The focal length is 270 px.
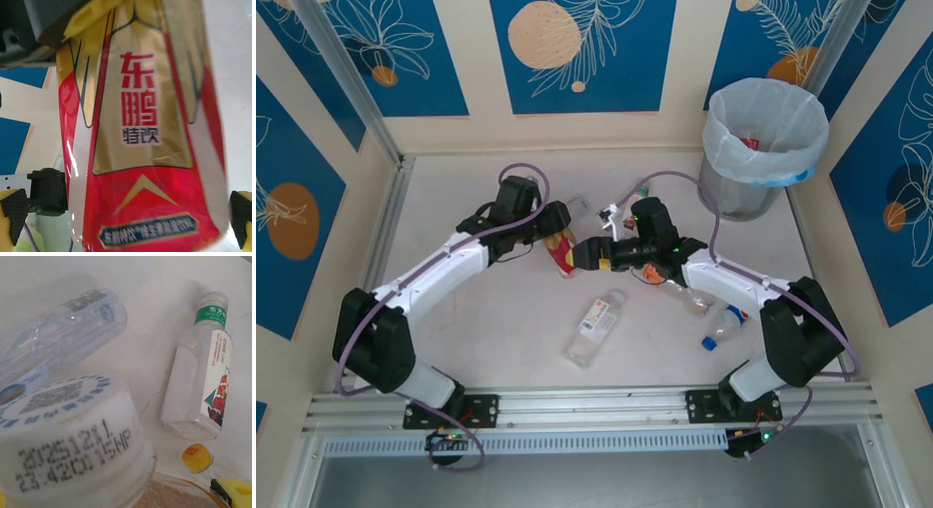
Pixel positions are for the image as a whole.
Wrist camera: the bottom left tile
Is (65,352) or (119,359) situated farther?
(119,359)

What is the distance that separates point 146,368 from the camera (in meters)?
0.33

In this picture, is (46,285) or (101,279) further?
(101,279)

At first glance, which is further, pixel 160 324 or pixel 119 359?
pixel 160 324

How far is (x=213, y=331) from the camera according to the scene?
0.32 m

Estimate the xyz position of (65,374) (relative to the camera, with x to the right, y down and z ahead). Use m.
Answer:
(-0.063, -0.007, 0.271)

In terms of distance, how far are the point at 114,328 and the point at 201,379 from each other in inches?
4.27

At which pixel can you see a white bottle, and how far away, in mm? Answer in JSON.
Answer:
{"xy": [201, 387], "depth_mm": 285}

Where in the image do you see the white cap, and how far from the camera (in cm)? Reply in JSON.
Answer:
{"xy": [67, 446], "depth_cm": 5.5}

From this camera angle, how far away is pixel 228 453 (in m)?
0.38

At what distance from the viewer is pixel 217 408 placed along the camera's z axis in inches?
11.18

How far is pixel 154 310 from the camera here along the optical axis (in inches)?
14.06

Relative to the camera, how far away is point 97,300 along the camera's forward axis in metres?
0.25

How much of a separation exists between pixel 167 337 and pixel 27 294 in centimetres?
18.2

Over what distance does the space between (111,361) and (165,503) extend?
0.24 metres

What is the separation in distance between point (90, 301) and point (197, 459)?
0.644 ft

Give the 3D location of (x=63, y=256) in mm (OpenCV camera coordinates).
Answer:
(-70, -141, 300)

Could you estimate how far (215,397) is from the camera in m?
0.29

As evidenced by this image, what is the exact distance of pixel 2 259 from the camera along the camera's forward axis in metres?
0.26
